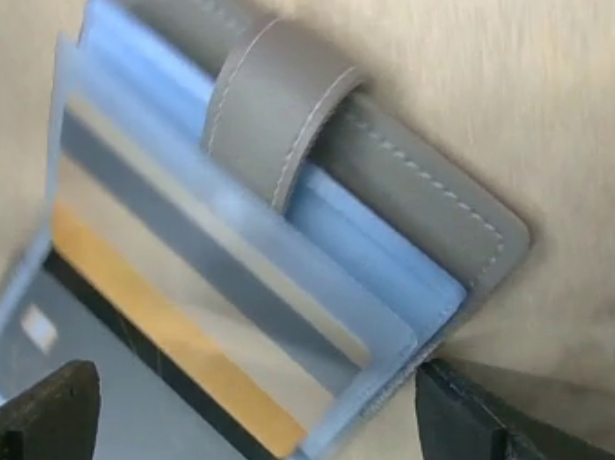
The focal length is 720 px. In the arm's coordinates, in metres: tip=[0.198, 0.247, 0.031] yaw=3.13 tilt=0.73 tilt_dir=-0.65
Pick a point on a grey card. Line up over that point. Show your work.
Grey card: pixel (124, 444)
Where the gripper would land: (277, 359)
Offset right in the image ≈ -0.048 m
Offset up in the image ≈ -0.044 m
Image right, in the arm's axes = (cos(yaw), sin(yaw)) = (cos(3.13), sin(3.13)) = (-1.000, 0.012)
Image up, in the arm's axes = (-sin(yaw), cos(yaw)) = (-0.012, -1.000)
Move = offset right × image right + offset up × image up = -0.048 × (-1.000, 0.012) + (-0.044) × (-0.012, -1.000) = (0.049, 0.043) m
Target = tip + move = (0.198, 0.247) + (0.049, 0.043) = (0.247, 0.290) m
Distance to move = √(0.049² + 0.043²) = 0.065 m
Lined up already (within 0.02 m)? 0.065 ≥ 0.02, so no
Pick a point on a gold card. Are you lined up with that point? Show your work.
Gold card: pixel (160, 308)
Where the gripper would land: (277, 359)
Offset right in the image ≈ -0.033 m
Offset up in the image ≈ 0.003 m
Image right, in the arm's axes = (cos(yaw), sin(yaw)) = (cos(3.13), sin(3.13)) = (-1.000, 0.012)
Image up, in the arm's axes = (-sin(yaw), cos(yaw)) = (-0.012, -1.000)
Move = offset right × image right + offset up × image up = -0.033 × (-1.000, 0.012) + 0.003 × (-0.012, -1.000) = (0.033, -0.003) m
Target = tip + move = (0.198, 0.247) + (0.033, -0.003) = (0.231, 0.244) m
Distance to move = √(0.033² + (-0.003)²) = 0.033 m
Lined up (within 0.02 m)? 0.033 ≥ 0.02, so no
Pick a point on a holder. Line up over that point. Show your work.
Holder: pixel (434, 191)
Where the gripper would land: (277, 359)
Offset right in the image ≈ 0.028 m
Offset up in the image ≈ 0.041 m
Image right, in the arm's axes = (cos(yaw), sin(yaw)) = (cos(3.13), sin(3.13)) = (-1.000, 0.012)
Image up, in the arm's axes = (-sin(yaw), cos(yaw)) = (-0.012, -1.000)
Move = offset right × image right + offset up × image up = 0.028 × (-1.000, 0.012) + 0.041 × (-0.012, -1.000) = (-0.028, -0.041) m
Target = tip + move = (0.198, 0.247) + (-0.028, -0.041) = (0.170, 0.206) m
Distance to move = √((-0.028)² + (-0.041)²) = 0.050 m
Lined up already (within 0.02 m)? 0.050 ≥ 0.02, so no
